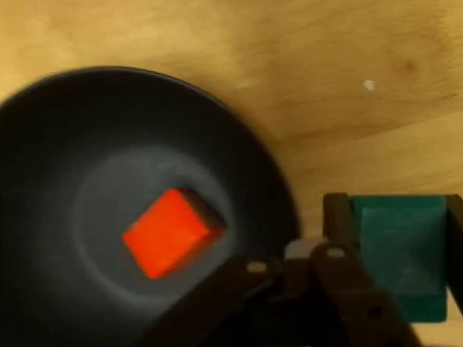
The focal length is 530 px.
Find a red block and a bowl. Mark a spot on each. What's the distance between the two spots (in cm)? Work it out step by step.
Red block: pixel (166, 232), depth ≈ 27.8 cm
Bowl: pixel (22, 161), depth ≈ 26.9 cm
Offset in the image plane ≈ 8.0 cm
Depth offset = 27.8 − 26.9 = 0.9 cm
Straight-line distance = √(offset in the image plane² + depth offset²) = √(8.0² + 0.9²) = 8.1 cm
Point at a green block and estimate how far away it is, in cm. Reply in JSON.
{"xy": [404, 255], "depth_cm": 15.5}
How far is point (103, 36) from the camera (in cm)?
29.9
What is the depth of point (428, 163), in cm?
31.5
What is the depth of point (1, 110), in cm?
23.9
